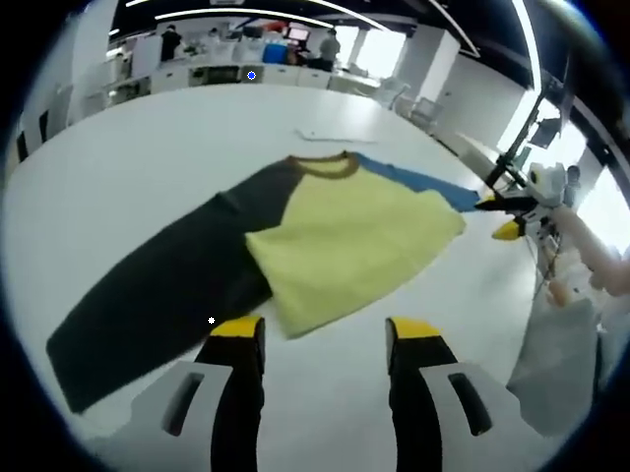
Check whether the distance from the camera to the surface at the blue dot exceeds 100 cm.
Yep.

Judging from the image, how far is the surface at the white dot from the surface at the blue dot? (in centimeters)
About 273 cm.

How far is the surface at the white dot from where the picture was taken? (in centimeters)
About 14 cm.

